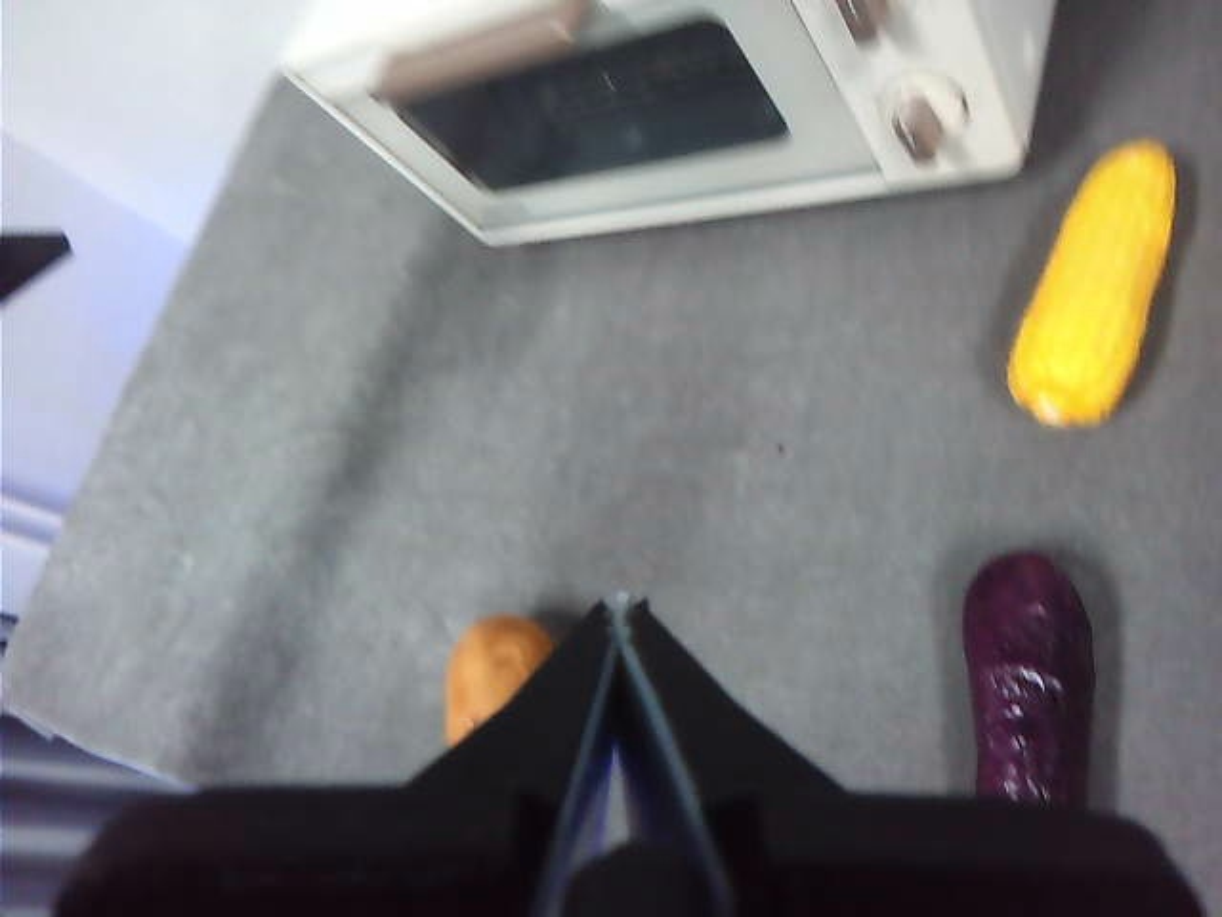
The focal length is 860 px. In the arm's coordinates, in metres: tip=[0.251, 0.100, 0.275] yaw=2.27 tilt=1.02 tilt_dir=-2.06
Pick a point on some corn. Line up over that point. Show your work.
Corn: at (1075, 352)
Going straight down, the gripper lands at: (982, 835)
Error right in the image: about 0.079 m
Error up in the image: about 0.165 m
Image right, in the arm's axes = (cos(yaw), sin(yaw)) = (cos(2.27), sin(2.27)) = (-0.644, 0.765)
Image up, in the arm's axes = (-sin(yaw), cos(yaw)) = (-0.765, -0.644)
Move = error right * image right + error up * image up = 0.079 * (-0.644, 0.765) + 0.165 * (-0.765, -0.644) = (-0.177, -0.046) m
New position = tip + move = (0.251, 0.100) + (-0.177, -0.046) = (0.074, 0.054) m
Distance to move = sqrt((-0.177)^2 + (-0.046)^2) = 0.183 m
Lined up before moving (within 0.02 m)? 0.183 >= 0.02, so no
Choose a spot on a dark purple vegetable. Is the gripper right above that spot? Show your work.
Dark purple vegetable: at (1028, 654)
Going straight down, the gripper lands at: (982, 835)
Error right in the image: about 0.035 m
Error up in the image: about 0.051 m
Image right, in the arm's axes = (cos(yaw), sin(yaw)) = (cos(2.27), sin(2.27)) = (-0.644, 0.765)
Image up, in the arm's axes = (-sin(yaw), cos(yaw)) = (-0.765, -0.644)
Move = error right * image right + error up * image up = 0.035 * (-0.644, 0.765) + 0.051 * (-0.765, -0.644) = (-0.062, -0.006) m
New position = tip + move = (0.251, 0.100) + (-0.062, -0.006) = (0.189, 0.094) m
Distance to move = sqrt((-0.062)^2 + (-0.006)^2) = 0.062 m
Lined up (within 0.02 m)? 0.062 >= 0.02, so no
